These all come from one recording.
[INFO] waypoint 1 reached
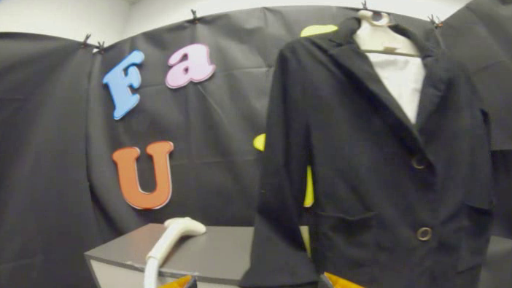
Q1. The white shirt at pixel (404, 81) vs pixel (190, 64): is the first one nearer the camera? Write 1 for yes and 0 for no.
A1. 1

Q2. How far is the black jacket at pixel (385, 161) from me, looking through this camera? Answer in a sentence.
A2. Looking through the camera, the black jacket at pixel (385, 161) is about 31.4 cm away.

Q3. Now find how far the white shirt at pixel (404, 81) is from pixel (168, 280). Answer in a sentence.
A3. Between pixel (168, 280) and the white shirt at pixel (404, 81), the distance is 61.1 cm.

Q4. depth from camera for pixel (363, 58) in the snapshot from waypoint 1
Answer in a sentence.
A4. The depth at pixel (363, 58) in the snapshot from waypoint 1 is 36.4 cm.

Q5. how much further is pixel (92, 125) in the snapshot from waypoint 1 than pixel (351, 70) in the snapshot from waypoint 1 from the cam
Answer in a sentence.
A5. The additional distance from the camera to pixel (92, 125) in the snapshot from waypoint 1, beyond pixel (351, 70) in the snapshot from waypoint 1, is 52.9 cm.

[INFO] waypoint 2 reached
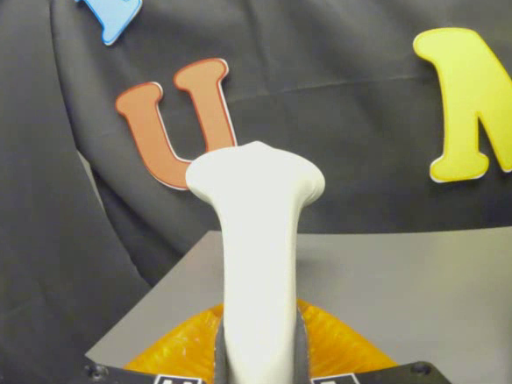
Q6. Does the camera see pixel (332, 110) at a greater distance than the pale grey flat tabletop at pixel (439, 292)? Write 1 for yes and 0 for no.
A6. 1

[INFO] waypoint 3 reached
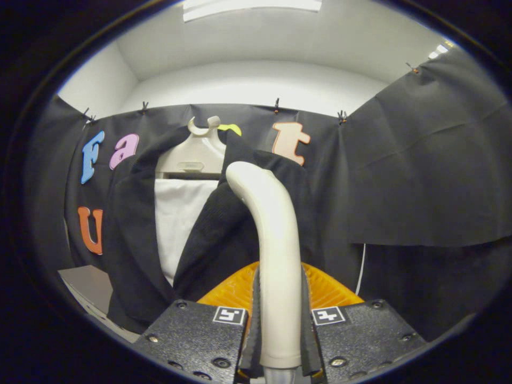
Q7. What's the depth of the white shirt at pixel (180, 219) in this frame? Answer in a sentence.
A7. Looking through the camera, the white shirt at pixel (180, 219) is about 24.2 cm away.

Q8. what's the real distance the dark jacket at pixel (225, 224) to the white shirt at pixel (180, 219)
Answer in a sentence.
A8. The direct distance between the dark jacket at pixel (225, 224) and the white shirt at pixel (180, 219) works out to 8.1 cm.

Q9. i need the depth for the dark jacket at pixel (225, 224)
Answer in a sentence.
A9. The dark jacket at pixel (225, 224) lies at roughly 21.7 cm from the camera.

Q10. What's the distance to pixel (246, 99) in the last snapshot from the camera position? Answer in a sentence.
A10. Pixel (246, 99) in the last snapshot sits 83.7 cm from the camera.

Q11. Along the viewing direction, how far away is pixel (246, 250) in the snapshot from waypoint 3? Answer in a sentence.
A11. The range from the camera to pixel (246, 250) in the snapshot from waypoint 3 is 22.2 cm.

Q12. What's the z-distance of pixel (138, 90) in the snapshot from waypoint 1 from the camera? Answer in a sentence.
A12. Looking through the camera, pixel (138, 90) in the snapshot from waypoint 1 is about 91.3 cm away.

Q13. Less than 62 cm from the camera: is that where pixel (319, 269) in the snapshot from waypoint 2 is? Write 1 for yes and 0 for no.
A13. 1

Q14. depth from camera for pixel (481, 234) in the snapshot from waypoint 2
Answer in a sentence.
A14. Pixel (481, 234) in the snapshot from waypoint 2 lies at roughly 26.0 cm from the camera.

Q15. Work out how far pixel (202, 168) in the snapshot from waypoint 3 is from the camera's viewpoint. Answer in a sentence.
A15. From the lens, pixel (202, 168) in the snapshot from waypoint 3 is about 27.5 cm away.

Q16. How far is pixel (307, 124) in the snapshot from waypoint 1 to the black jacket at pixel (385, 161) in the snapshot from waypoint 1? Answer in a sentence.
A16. Measured point to point, pixel (307, 124) in the snapshot from waypoint 1 and the black jacket at pixel (385, 161) in the snapshot from waypoint 1 are 14.4 cm apart.

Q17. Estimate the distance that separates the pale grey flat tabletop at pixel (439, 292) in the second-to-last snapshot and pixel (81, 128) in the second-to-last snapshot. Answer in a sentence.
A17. The vector from the pale grey flat tabletop at pixel (439, 292) in the second-to-last snapshot to pixel (81, 128) in the second-to-last snapshot has a length of 76.6 cm.

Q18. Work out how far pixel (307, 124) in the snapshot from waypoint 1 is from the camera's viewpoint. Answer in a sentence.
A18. Seen from the camera, pixel (307, 124) in the snapshot from waypoint 1 lies at a depth of 38.3 cm.

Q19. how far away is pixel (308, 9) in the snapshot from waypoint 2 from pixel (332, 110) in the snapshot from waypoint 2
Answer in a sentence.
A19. Going straight from pixel (332, 110) in the snapshot from waypoint 2 to pixel (308, 9) in the snapshot from waypoint 2 covers 22.0 cm.

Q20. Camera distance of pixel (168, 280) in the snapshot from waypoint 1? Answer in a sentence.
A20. The distance from the camera to pixel (168, 280) in the snapshot from waypoint 1 is 34.4 cm.

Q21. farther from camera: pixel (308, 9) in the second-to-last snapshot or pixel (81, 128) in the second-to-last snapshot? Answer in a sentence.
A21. In terms of distance to the camera, between pixel (308, 9) in the second-to-last snapshot and pixel (81, 128) in the second-to-last snapshot the larger belongs to pixel (81, 128) in the second-to-last snapshot.

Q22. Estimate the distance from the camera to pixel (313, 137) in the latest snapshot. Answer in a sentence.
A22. Measured from the camera, pixel (313, 137) in the latest snapshot is 82.1 cm away.

